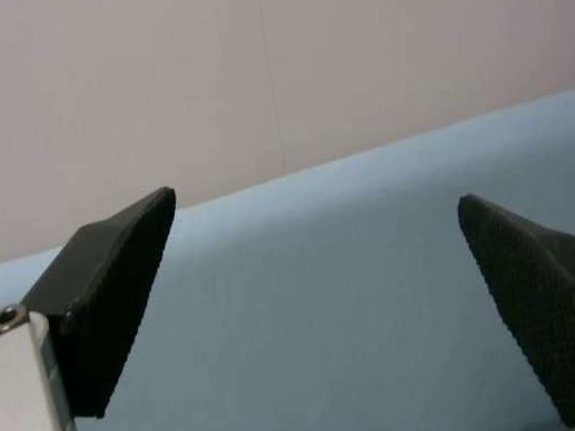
Can you tell how far the pale blue backrest at pixel (378, 303) is from the camera (millimetres)? Return JSON.

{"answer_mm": 529}

How far away from the viewer does pixel (230, 426) sit (millimetres)? Return JSON.

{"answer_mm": 536}

How far does the camera sit from pixel (248, 84) (millimetres)? Return JSON.

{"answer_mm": 582}

Distance between pixel (248, 84) and the pale blue backrest at pixel (378, 303) please
Report lengths in millimetres. Return JSON.

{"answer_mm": 328}

